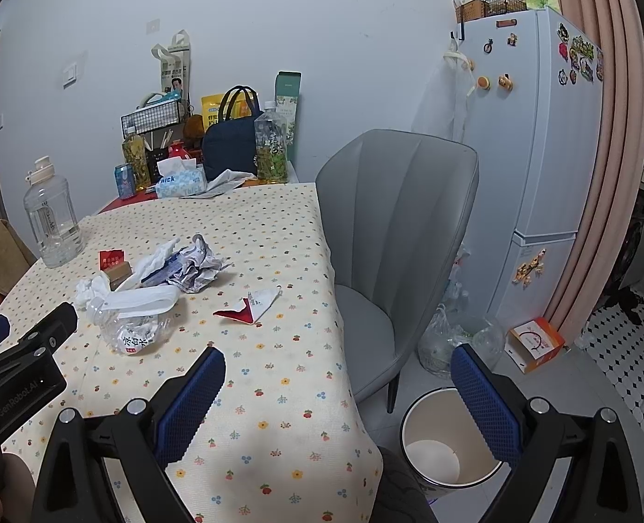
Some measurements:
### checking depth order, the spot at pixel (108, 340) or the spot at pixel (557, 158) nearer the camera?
the spot at pixel (108, 340)

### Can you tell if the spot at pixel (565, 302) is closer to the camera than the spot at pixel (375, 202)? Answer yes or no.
no

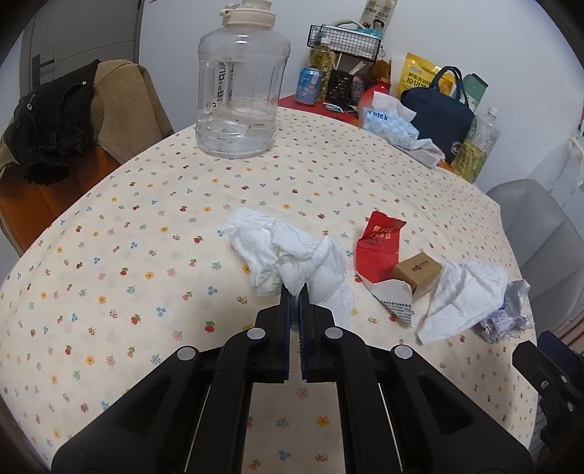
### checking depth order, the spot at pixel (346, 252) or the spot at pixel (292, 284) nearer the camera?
the spot at pixel (292, 284)

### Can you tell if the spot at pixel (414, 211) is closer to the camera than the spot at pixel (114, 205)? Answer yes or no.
no

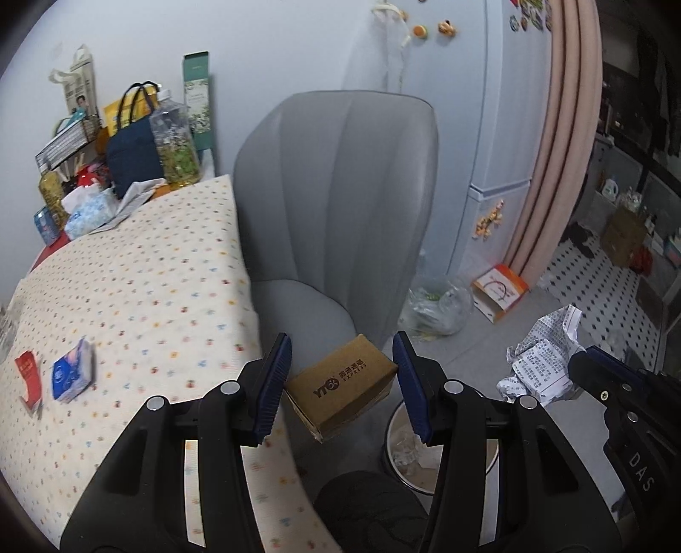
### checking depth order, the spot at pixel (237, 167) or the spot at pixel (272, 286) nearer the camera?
the spot at pixel (237, 167)

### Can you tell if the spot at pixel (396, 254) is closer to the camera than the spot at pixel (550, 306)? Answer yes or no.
yes

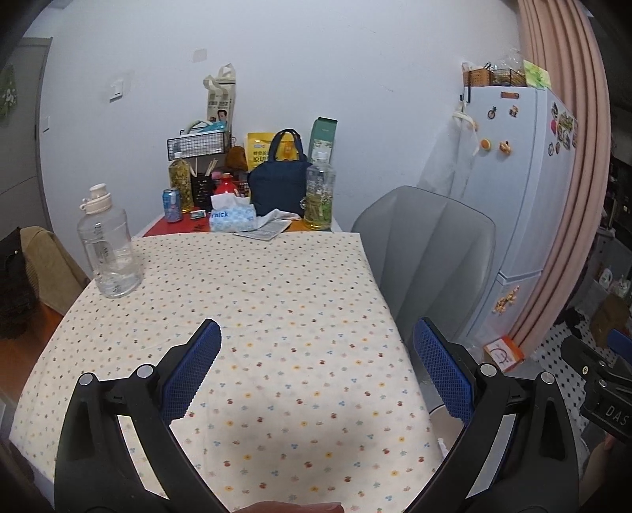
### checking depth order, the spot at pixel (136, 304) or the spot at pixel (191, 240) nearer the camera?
the spot at pixel (136, 304)

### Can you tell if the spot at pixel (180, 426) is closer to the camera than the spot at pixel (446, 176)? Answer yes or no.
yes

